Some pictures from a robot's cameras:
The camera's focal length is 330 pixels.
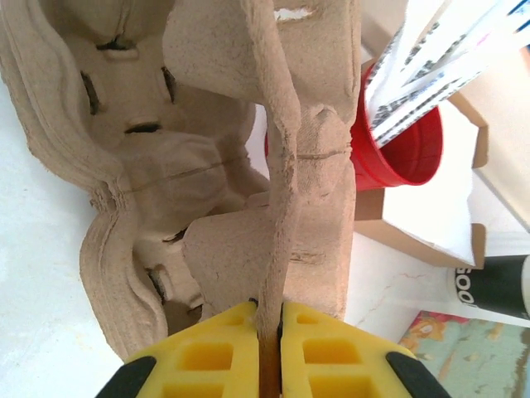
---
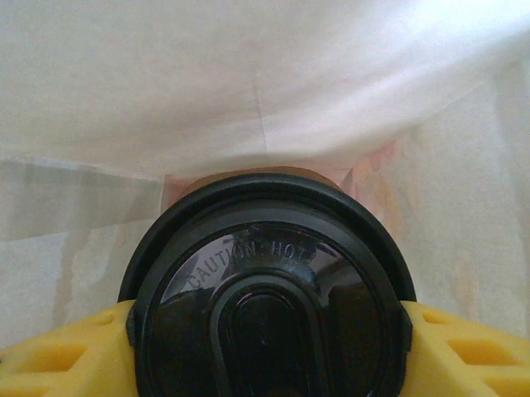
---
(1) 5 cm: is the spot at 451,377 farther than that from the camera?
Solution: Yes.
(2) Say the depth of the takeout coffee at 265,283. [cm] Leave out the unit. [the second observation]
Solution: 8.1
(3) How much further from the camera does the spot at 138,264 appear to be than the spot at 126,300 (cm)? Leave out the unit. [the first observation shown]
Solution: 2.7
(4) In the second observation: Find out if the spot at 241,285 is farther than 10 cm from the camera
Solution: No.
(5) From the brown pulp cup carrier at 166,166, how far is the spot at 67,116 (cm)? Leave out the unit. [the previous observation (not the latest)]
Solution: 4.3
